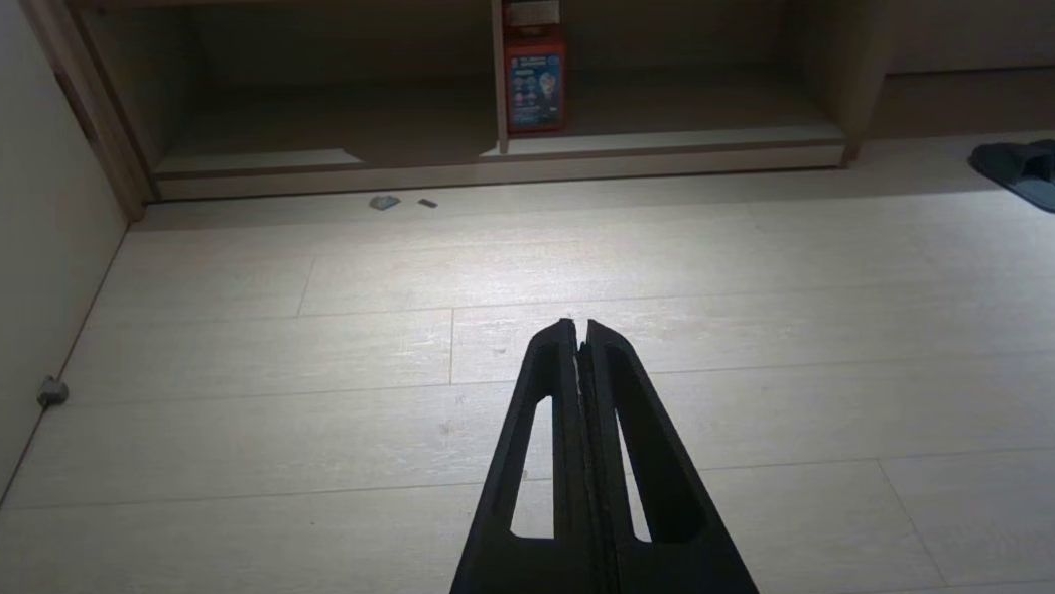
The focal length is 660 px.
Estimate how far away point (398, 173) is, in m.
1.475
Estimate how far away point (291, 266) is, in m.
1.301
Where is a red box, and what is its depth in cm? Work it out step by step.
Location: (534, 43)
Edge pixels: (506, 80), (564, 77)
Apparent span = sqrt((564 - 506)^2 + (80 - 77)^2) = 58 px
Physical span ≈ 13.1 cm
Distance from the camera = focal length * physical span / apparent span = 660 * 13.1 / 58 = 149.1 cm
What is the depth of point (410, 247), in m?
1.340
